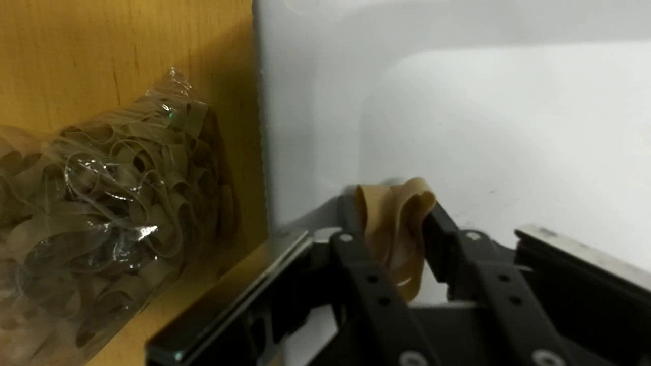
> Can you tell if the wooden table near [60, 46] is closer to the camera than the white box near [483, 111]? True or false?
False.
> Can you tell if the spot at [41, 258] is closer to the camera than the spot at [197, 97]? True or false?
True.
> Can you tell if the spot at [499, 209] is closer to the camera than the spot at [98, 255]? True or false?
True.
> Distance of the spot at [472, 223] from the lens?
Around 0.176 m.
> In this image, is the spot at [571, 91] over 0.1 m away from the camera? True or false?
True.
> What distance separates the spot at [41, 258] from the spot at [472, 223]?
Around 0.205 m.
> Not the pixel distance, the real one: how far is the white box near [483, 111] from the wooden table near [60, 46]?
Around 0.329 m.
